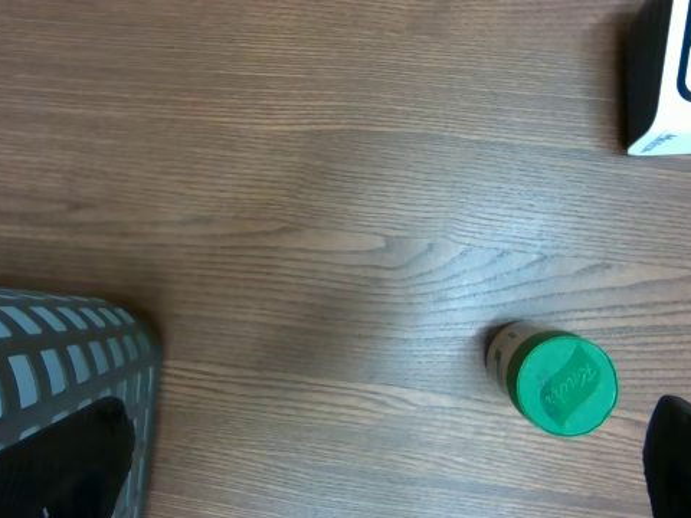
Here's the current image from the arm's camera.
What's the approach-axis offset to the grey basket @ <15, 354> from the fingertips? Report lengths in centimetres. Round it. 9 centimetres
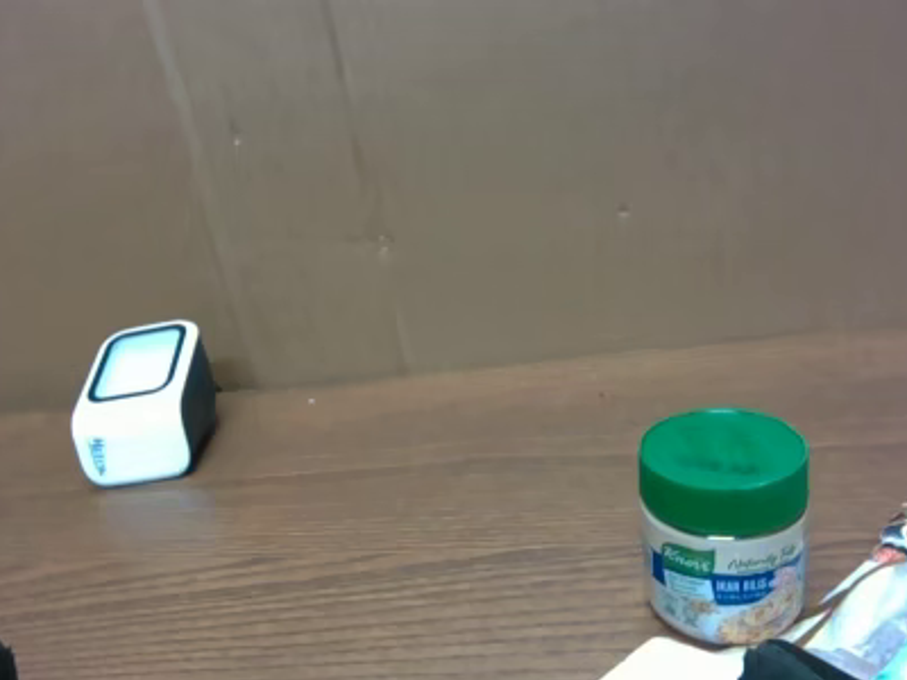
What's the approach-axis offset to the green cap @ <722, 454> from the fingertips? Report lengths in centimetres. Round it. 19 centimetres
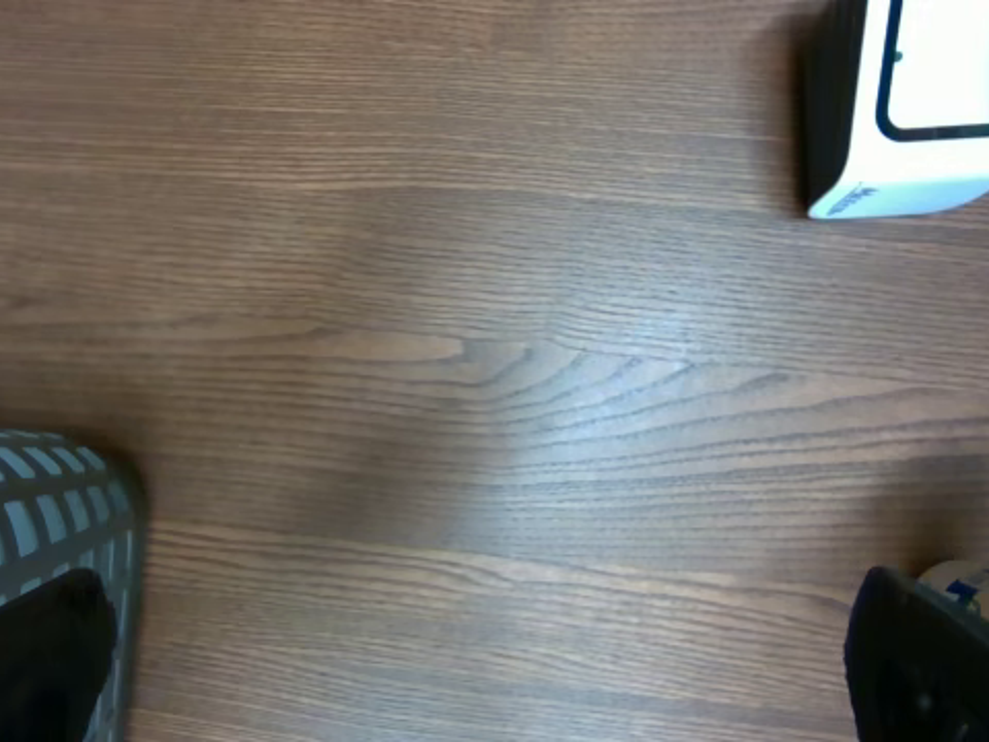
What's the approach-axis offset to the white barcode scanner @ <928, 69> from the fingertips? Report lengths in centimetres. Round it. 27 centimetres
